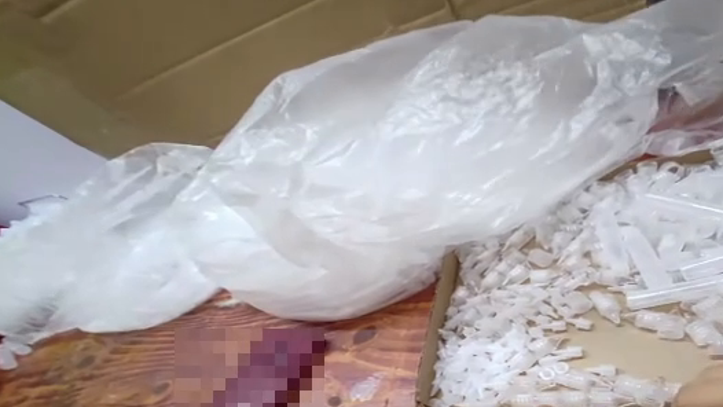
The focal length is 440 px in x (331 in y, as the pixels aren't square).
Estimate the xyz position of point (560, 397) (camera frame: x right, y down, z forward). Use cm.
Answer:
(11.8, 15.5, 23.0)

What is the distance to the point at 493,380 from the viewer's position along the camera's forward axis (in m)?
0.27

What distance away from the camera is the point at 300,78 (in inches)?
12.22

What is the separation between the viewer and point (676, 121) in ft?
1.33

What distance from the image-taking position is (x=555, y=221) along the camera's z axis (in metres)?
0.38

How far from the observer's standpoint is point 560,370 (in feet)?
0.83

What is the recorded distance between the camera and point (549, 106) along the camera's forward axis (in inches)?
9.59

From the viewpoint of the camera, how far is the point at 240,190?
11.32 inches

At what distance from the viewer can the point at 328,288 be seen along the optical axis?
0.40 metres

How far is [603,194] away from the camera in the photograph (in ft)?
1.19

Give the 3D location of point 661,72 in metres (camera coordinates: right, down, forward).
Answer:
(0.151, -0.090, 0.232)
